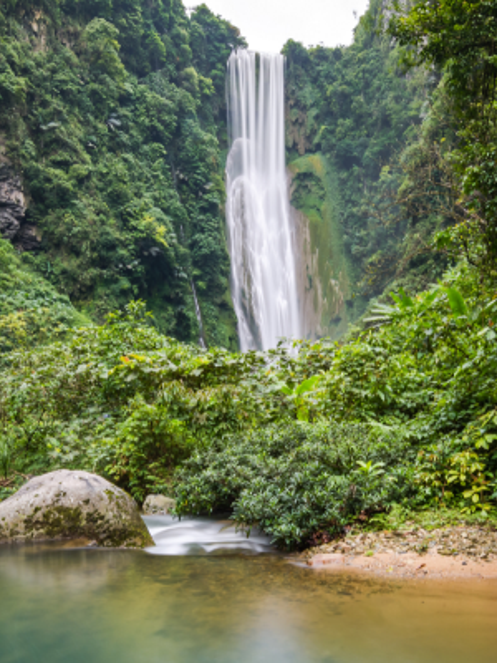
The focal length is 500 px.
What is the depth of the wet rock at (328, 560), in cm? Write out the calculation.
Opposite edges: (307, 560), (345, 557)
True span: about 31.5 cm
Span in the image = sqrt((345 - 307)^2 + (560 - 557)^2) = 38 px
Distance = focal length * true span / span in the image = 500 * 31.5 / 38 = 414.5 cm
